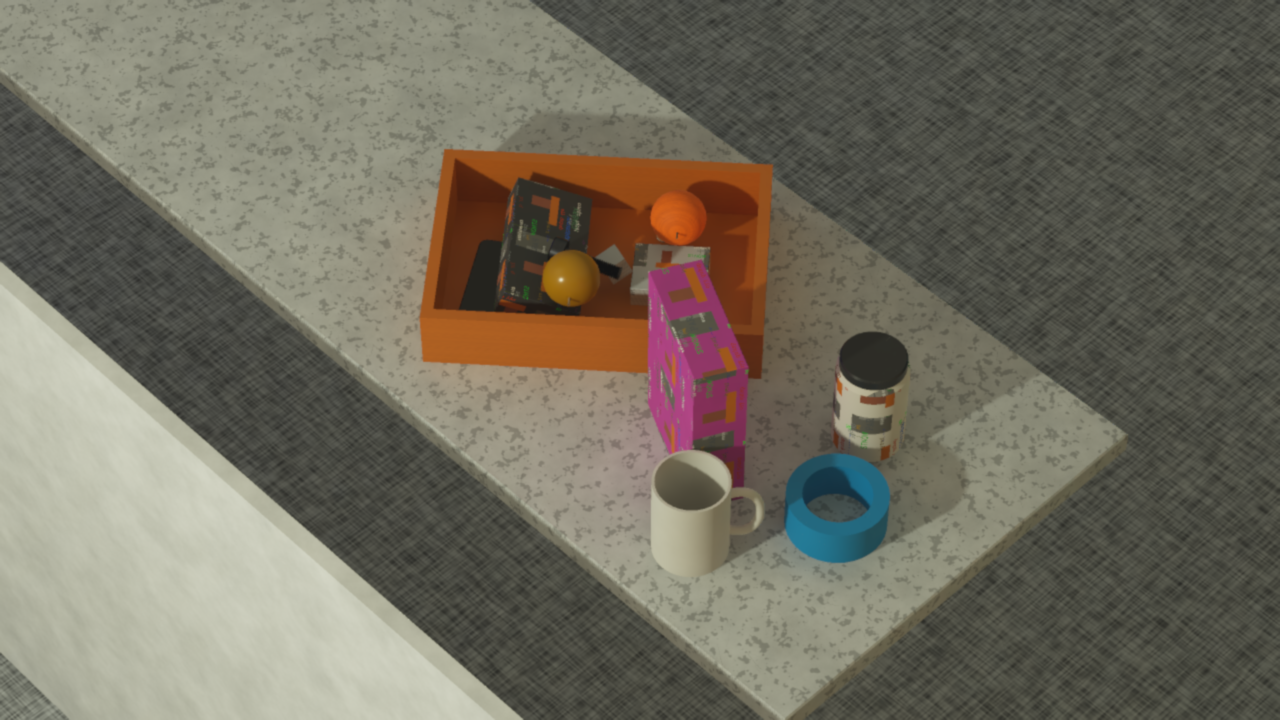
**Estimate how far from the lens the cube located at (616, 260) is.**
3.70m

**From the camera, how far is the jar located at (870, 396)?**
3.49m

**Is the distance from the camera to pixel (34, 206) greater than the distance to pixel (821, 486)? (Y/N)**
Y

**Check which of the box located at (695, 368) and pixel (29, 130) is farther from the camera.**
pixel (29, 130)

**Give me the depth of pixel (597, 321).**
3.61m

